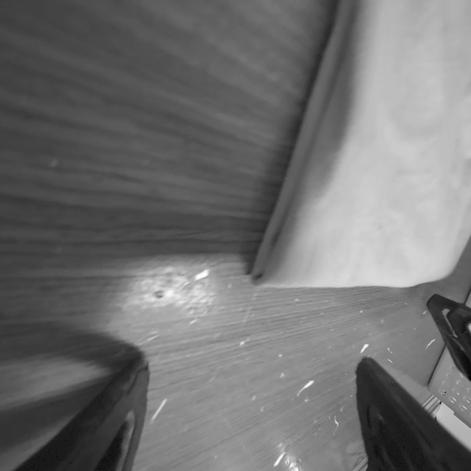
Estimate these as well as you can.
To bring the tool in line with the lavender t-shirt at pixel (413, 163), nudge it right.
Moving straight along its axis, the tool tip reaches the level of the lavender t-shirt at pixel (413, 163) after 2.2 in.
